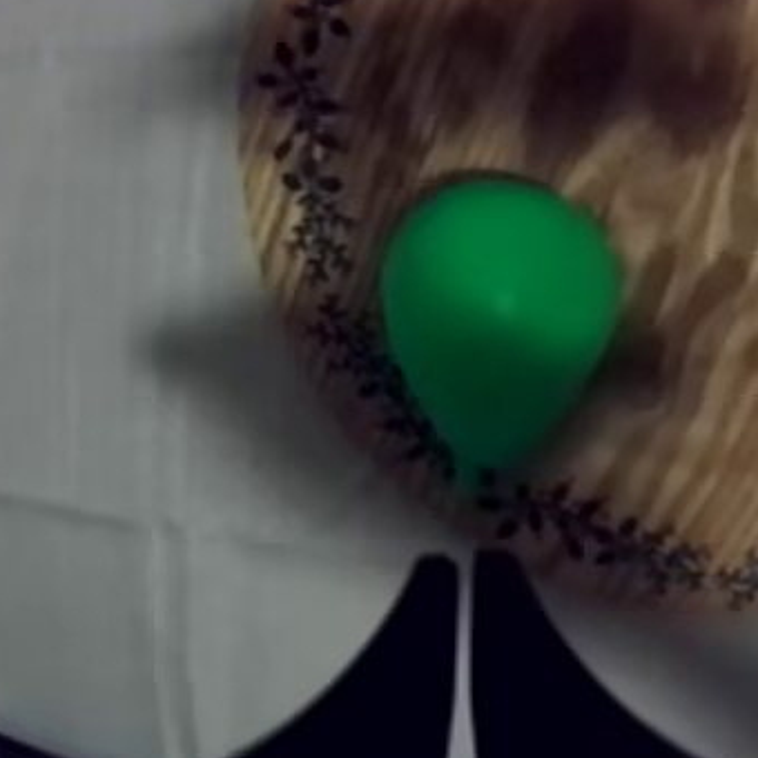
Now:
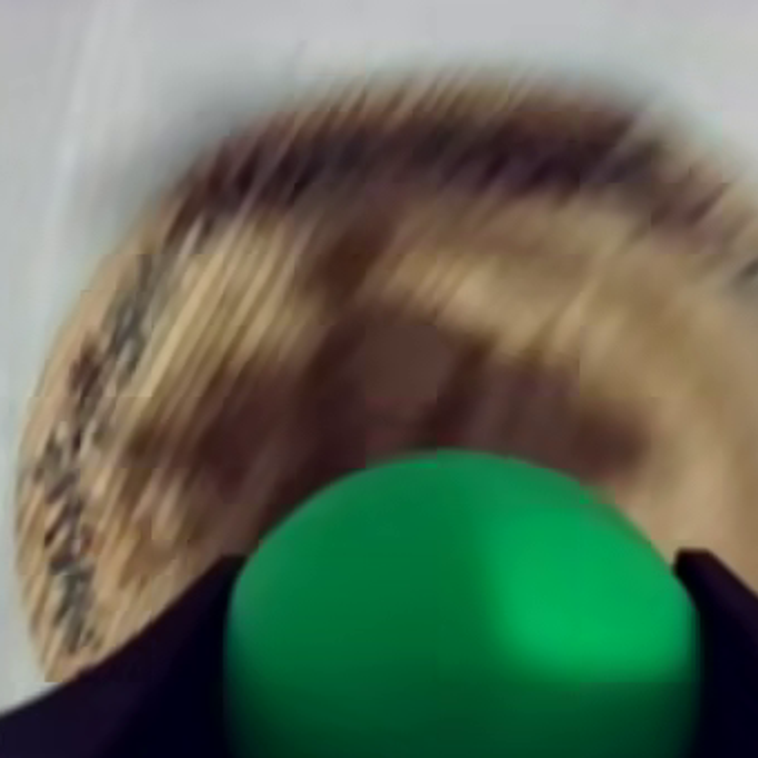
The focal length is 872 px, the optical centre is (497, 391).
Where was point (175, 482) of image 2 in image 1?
[429, 66]
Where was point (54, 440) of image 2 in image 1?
[282, 47]
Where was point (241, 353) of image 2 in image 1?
out of view
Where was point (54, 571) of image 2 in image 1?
[288, 196]
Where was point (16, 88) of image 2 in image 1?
out of view
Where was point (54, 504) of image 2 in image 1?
[286, 118]
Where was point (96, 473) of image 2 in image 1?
[336, 72]
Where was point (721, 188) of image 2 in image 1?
out of view
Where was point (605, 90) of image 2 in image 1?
out of view
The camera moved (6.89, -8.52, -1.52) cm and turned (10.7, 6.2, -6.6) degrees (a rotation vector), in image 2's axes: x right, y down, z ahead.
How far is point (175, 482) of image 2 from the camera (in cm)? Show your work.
In image 1: (429, 66)
Lens distortion: too large to triangulate
Estimated depth: about 27.9 cm
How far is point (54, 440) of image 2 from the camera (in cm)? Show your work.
In image 1: (282, 47)
Lens distortion: too large to triangulate
Estimated depth: about 27.3 cm
